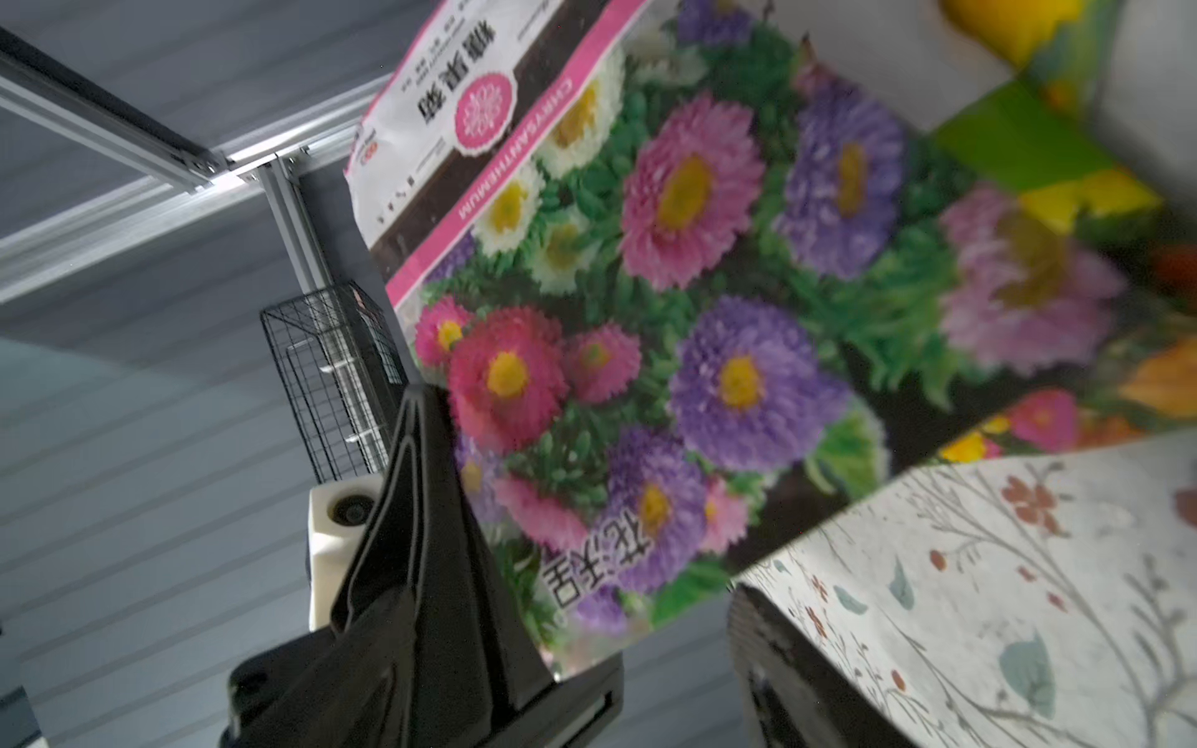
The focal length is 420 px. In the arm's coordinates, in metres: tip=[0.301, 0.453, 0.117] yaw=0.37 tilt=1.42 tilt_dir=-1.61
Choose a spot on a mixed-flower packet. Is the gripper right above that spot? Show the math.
Mixed-flower packet: at (725, 297)
Going straight down, the gripper lands at: (582, 606)
Offset right in the image ≈ -0.049 m (measured in the arm's xy plane; from this camera angle, the point appears right of the landing spot)
Offset up in the image ≈ 0.020 m
Image right, in the arm's axes = (cos(yaw), sin(yaw)) = (cos(0.37), sin(0.37)) = (0.932, 0.362)
Image up, in the arm's axes = (-sin(yaw), cos(yaw)) = (-0.362, 0.932)
Move = offset right × image right + offset up × image up = -0.049 × (0.932, 0.362) + 0.020 × (-0.362, 0.932) = (-0.053, 0.001) m
New position = tip + move = (0.301, 0.453) + (-0.053, 0.001) = (0.248, 0.454) m
Distance to move = √((-0.053)² + 0.001²) = 0.053 m
Lined up (within 0.02 m)? 0.053 ≥ 0.02, so no
